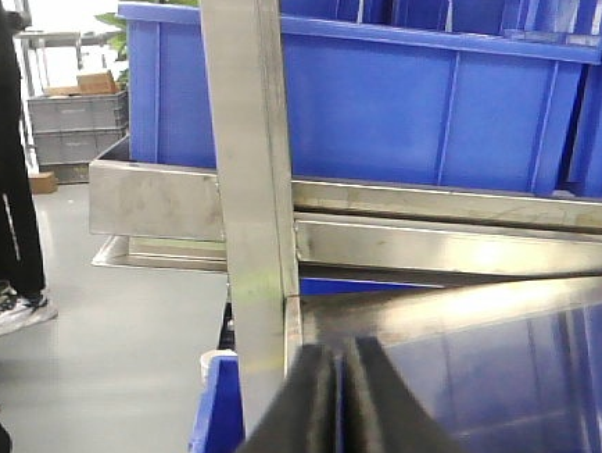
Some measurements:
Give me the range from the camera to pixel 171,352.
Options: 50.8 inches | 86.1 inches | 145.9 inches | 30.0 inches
86.1 inches

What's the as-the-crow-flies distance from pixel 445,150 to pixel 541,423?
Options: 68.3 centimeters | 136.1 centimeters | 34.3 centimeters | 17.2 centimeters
34.3 centimeters

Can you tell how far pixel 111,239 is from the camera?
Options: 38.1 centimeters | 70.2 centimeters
70.2 centimeters

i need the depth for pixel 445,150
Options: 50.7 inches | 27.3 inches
27.3 inches

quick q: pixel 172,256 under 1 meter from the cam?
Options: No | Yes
Yes

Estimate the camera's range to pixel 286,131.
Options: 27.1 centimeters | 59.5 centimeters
59.5 centimeters

